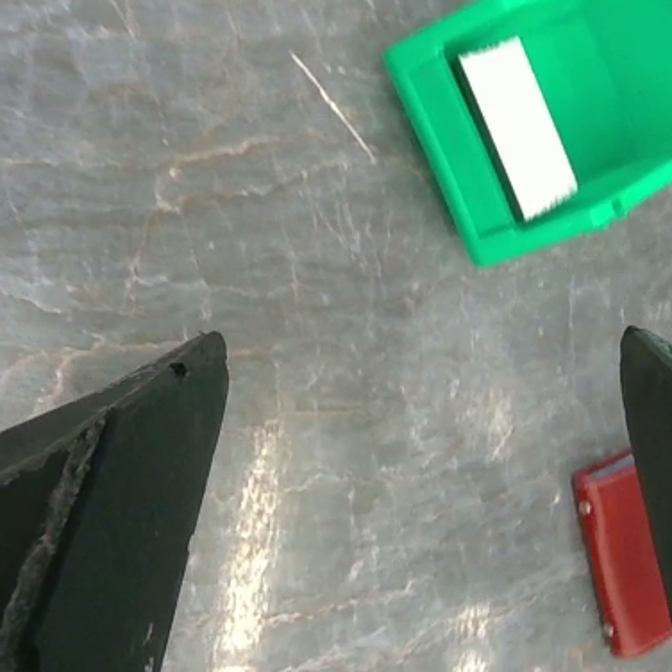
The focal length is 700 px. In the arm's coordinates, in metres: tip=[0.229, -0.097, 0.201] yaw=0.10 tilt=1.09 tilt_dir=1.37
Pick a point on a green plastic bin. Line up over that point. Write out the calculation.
Green plastic bin: pixel (644, 99)
Spot straight below the gripper: (214, 359)
Error right in the picture ≈ 0.255 m
Error up in the picture ≈ 0.163 m
Picture right, in the arm's axes = (cos(yaw), sin(yaw)) = (cos(0.10), sin(0.10)) = (0.995, 0.100)
Picture up, in the arm's axes = (-sin(yaw), cos(yaw)) = (-0.100, 0.995)
Move = error right × picture right + error up × picture up = 0.255 × (0.995, 0.100) + 0.163 × (-0.100, 0.995) = (0.237, 0.188) m
Target = tip + move = (0.229, -0.097) + (0.237, 0.188) = (0.466, 0.091) m
Distance to move = √(0.237² + 0.188²) = 0.303 m
Lined up before the move (within 0.02 m)? 0.303 ≥ 0.02, so no
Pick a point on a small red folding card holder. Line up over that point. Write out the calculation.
Small red folding card holder: pixel (608, 495)
Spot straight below the gripper: (214, 359)
Error right in the picture ≈ 0.221 m
Error up in the picture ≈ -0.078 m
Picture right, in the arm's axes = (cos(yaw), sin(yaw)) = (cos(0.10), sin(0.10)) = (0.995, 0.100)
Picture up, in the arm's axes = (-sin(yaw), cos(yaw)) = (-0.100, 0.995)
Move = error right × picture right + error up × picture up = 0.221 × (0.995, 0.100) + (-0.078) × (-0.100, 0.995) = (0.228, -0.056) m
Target = tip + move = (0.229, -0.097) + (0.228, -0.056) = (0.457, -0.153) m
Distance to move = √(0.228² + (-0.056)²) = 0.235 m
Lined up before the move (within 0.02 m)? 0.235 ≥ 0.02, so no
